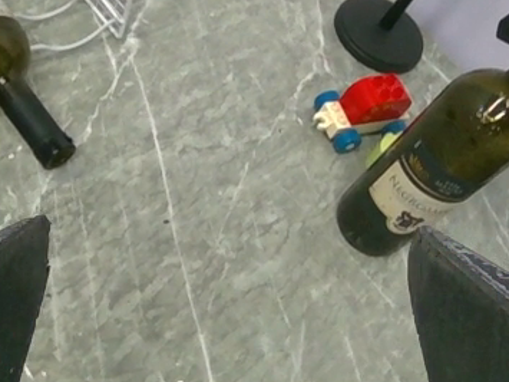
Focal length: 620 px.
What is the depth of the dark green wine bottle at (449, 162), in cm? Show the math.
Actual size: about 7.2 cm
Edges: (415, 119), (473, 193)
Size in the image = sqrt((473 - 415)^2 + (193 - 119)^2) = 94 px
Depth = focal length * actual size / size in the image = 620 * 7.2 / 94 = 47.5 cm
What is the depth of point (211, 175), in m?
0.567
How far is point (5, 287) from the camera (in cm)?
12.2
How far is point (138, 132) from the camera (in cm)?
56.3
